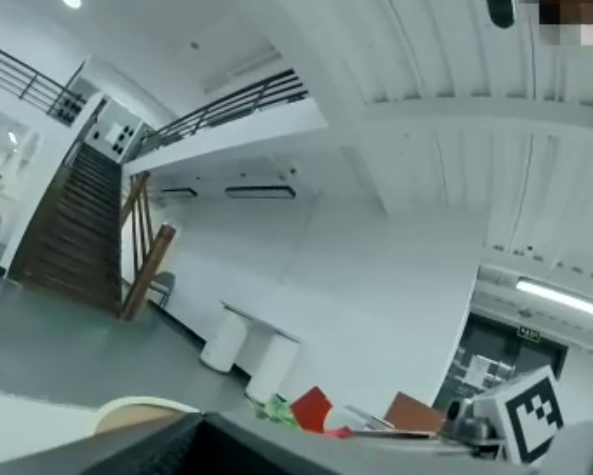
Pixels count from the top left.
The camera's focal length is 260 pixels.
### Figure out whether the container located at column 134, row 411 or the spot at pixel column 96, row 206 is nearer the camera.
The container located at column 134, row 411

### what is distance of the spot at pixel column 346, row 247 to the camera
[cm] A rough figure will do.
About 301 cm

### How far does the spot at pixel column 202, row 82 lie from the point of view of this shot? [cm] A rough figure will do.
About 519 cm

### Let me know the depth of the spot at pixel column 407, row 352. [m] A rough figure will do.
About 2.29 m

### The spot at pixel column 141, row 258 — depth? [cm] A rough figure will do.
About 287 cm

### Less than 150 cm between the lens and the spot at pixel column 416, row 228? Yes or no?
No

